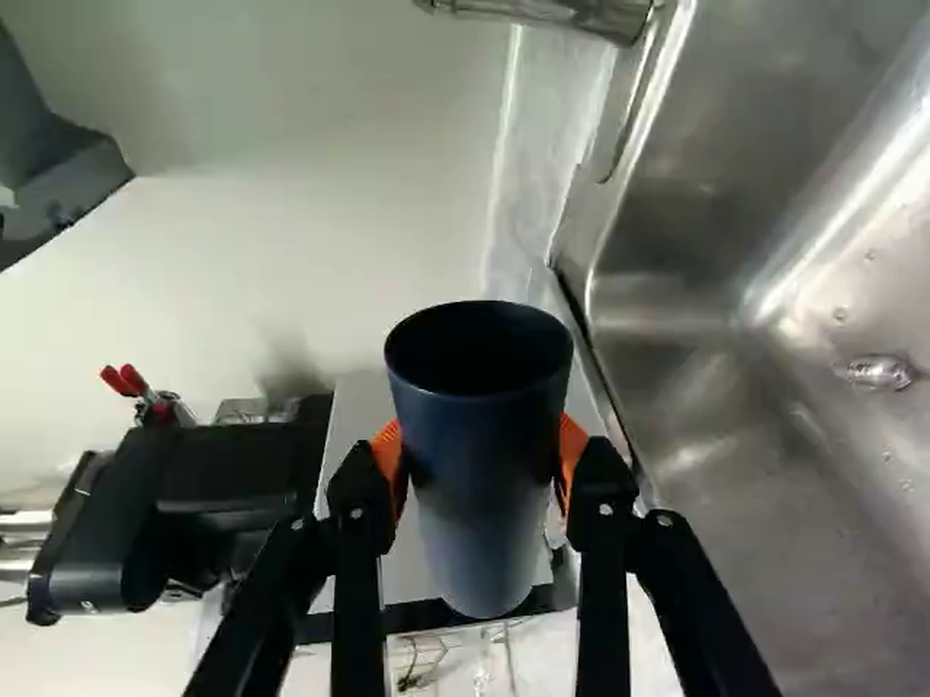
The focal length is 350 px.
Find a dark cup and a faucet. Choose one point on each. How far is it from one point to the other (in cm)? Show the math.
Dark cup: pixel (480, 369), depth ≈ 16.7 cm
Faucet: pixel (615, 21), depth ≈ 25.3 cm
Gap in the image plane ≈ 27.8 cm
Depth gap = 25.3 - 16.7 = 8.6 cm
Total distance = √(gap in the image plane² + depth gap²) = √(27.8² + 8.6²) = 29.1 cm
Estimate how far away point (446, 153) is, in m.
0.424
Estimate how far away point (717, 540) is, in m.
0.267
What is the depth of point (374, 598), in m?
0.097
